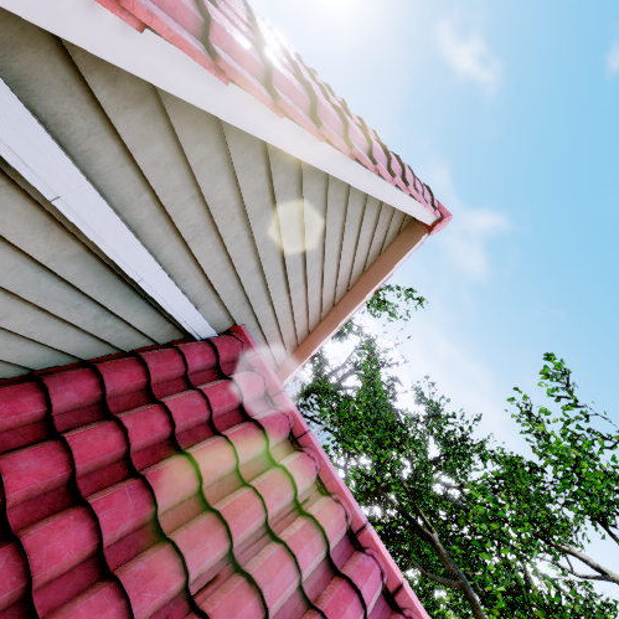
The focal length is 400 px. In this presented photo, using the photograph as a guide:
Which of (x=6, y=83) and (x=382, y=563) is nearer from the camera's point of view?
(x=6, y=83)

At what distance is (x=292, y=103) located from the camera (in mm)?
1995

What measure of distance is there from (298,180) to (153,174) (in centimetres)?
122

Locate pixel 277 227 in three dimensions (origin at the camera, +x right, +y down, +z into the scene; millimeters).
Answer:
(-289, -722, 3410)

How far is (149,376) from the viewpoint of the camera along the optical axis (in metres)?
3.55

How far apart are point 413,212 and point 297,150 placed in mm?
2362

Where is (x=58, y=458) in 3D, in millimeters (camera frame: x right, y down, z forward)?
(-1749, 1028, 2700)

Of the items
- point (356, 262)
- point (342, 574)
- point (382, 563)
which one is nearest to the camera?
point (342, 574)

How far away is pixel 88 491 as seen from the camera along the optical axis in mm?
2756

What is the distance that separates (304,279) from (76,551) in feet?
10.9

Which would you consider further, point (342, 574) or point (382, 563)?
point (382, 563)

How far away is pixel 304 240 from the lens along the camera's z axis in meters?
3.93

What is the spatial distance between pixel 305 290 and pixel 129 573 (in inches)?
136

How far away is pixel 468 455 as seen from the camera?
876 inches

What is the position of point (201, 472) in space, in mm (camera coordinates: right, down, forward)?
(-900, 1329, 3284)

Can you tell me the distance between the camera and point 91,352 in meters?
3.28

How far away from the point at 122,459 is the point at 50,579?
83cm

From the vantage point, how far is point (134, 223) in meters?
2.33

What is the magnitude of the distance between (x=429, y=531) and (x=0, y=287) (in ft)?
29.8

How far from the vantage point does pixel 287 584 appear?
126 inches

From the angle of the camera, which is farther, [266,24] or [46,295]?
[266,24]

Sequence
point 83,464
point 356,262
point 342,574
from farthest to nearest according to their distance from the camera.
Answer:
point 356,262 → point 342,574 → point 83,464

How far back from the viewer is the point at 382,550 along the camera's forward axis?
4008 mm
